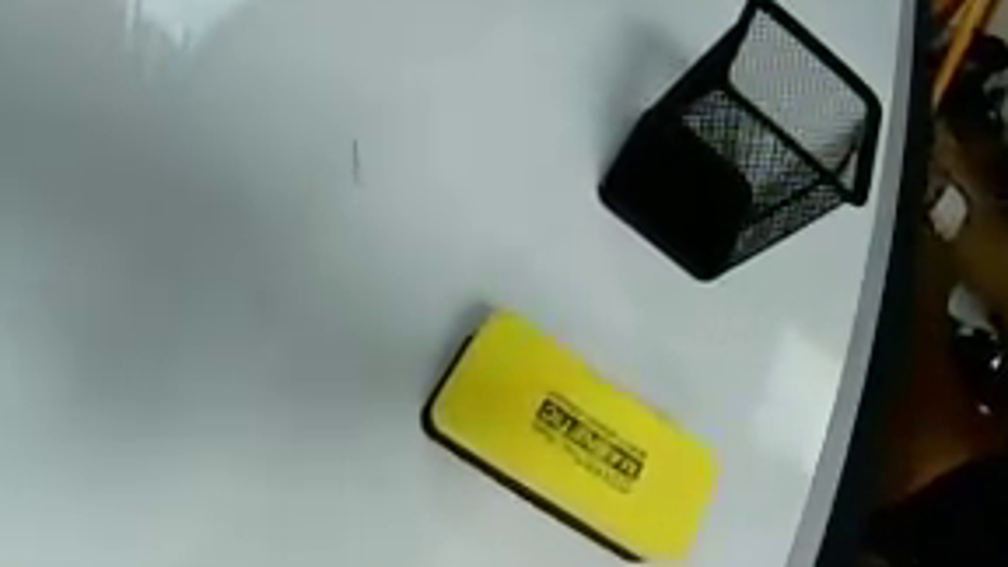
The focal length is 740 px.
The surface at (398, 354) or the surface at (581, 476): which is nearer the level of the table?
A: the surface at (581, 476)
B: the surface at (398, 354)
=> B
